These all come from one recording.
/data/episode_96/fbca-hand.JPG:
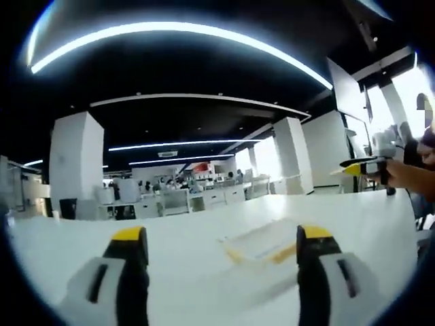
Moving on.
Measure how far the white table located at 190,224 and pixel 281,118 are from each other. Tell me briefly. Looks like 4.98 m.
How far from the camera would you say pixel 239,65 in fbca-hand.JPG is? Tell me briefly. Its depth is about 2.23 m.
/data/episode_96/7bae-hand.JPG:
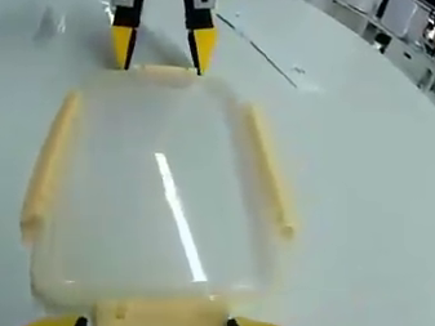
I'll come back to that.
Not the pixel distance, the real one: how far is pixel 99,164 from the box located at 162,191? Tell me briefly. Around 0.05 m, point to point.
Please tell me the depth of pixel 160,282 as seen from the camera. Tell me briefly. 0.13 m.
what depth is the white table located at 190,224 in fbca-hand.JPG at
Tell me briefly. The white table located at 190,224 in fbca-hand.JPG sits about 0.70 m away.
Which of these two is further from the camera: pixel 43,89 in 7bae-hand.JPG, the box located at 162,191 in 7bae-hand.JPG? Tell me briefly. The more distant is pixel 43,89 in 7bae-hand.JPG.
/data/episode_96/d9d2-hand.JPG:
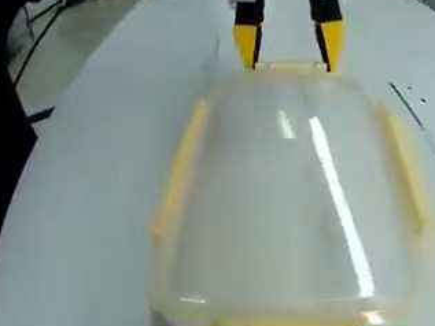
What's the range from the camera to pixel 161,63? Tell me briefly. The camera is 0.49 m from pixel 161,63.
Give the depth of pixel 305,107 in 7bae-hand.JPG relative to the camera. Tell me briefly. Close to 0.29 m.
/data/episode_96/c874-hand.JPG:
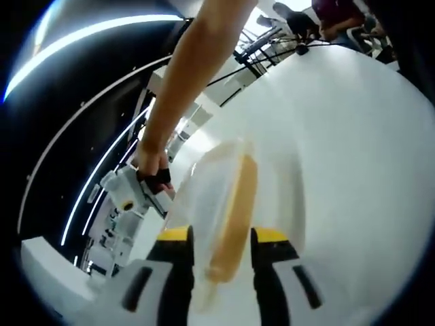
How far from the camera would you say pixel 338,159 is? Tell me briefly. I'd say 0.12 m.
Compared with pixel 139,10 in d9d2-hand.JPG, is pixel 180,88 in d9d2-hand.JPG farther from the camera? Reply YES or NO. NO
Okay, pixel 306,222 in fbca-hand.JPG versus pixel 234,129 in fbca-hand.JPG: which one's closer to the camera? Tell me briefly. Pretty sure it's pixel 306,222 in fbca-hand.JPG.
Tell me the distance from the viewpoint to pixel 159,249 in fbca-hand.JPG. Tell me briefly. About 0.40 m.
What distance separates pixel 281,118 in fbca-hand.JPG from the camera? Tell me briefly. The depth is 4.67 m.
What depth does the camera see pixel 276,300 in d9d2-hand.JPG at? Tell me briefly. 0.20 m.
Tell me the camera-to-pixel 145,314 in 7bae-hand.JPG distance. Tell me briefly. Estimated at 0.11 m.
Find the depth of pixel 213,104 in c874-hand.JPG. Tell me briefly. It's roughly 4.65 m from the lens.
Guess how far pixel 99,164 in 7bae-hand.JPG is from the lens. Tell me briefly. I'd say 0.17 m.
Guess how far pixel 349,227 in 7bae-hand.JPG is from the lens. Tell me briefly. I'd estimate 0.19 m.
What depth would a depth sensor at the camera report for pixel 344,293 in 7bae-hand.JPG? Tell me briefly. It's roughly 0.15 m from the lens.
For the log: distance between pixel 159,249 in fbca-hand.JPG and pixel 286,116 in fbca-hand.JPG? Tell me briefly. That's roughly 5.13 m.
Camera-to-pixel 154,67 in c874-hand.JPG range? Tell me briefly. Estimated at 3.51 m.
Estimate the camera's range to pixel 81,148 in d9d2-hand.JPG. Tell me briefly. Maybe 0.36 m.
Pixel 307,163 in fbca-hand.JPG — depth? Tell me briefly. The depth is 4.24 m.
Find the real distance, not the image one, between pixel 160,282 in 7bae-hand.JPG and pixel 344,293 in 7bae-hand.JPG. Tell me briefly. About 0.12 m.
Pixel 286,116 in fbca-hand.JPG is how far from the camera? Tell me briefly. Maybe 4.43 m.
